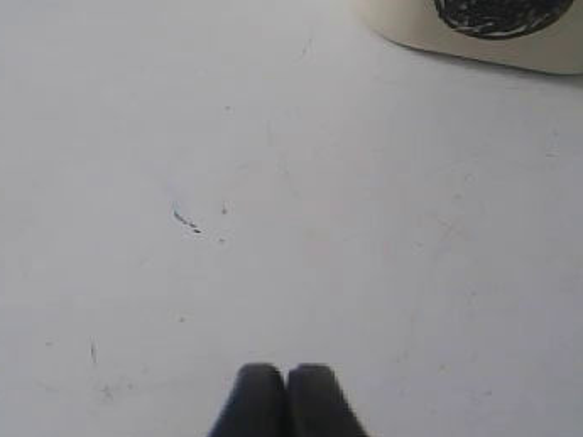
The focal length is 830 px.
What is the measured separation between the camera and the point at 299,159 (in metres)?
0.349

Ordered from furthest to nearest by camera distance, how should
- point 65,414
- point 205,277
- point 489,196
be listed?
point 489,196
point 205,277
point 65,414

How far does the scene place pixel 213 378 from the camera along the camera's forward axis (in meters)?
0.259

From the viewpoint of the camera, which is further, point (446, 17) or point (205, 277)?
point (446, 17)

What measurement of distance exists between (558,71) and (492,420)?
219mm

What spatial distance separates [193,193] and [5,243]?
73 mm

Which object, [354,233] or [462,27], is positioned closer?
[354,233]

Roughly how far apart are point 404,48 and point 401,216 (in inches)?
5.14

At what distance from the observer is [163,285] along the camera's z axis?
283 mm

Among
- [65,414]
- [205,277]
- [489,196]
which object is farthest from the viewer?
[489,196]

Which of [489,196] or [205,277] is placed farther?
[489,196]

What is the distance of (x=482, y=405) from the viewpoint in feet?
0.884

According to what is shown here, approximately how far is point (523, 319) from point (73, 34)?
239mm

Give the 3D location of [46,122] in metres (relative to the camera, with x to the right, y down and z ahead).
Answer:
(-0.100, -0.039, 0.338)

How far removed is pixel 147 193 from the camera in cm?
31.6

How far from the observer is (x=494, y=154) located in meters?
0.374

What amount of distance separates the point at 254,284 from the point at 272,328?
20mm

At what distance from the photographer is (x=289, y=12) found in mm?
438

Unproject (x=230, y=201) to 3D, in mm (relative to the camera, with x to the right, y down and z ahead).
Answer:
(-24, -7, 321)

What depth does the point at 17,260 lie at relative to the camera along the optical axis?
280 mm

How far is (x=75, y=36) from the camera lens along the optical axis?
15.31 inches

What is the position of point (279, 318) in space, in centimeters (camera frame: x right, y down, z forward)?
(-0.4, 3.4, 28.2)

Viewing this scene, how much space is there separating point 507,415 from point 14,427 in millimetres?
150
